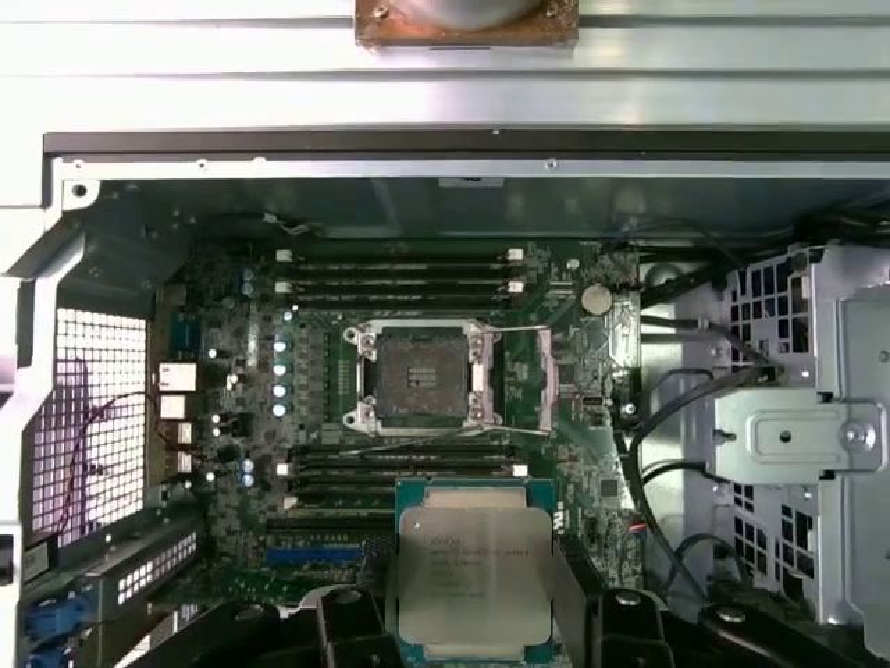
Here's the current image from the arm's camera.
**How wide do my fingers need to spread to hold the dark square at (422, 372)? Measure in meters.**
Somewhere near 0.06 m.

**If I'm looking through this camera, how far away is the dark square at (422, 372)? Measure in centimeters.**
It's 36 cm away.

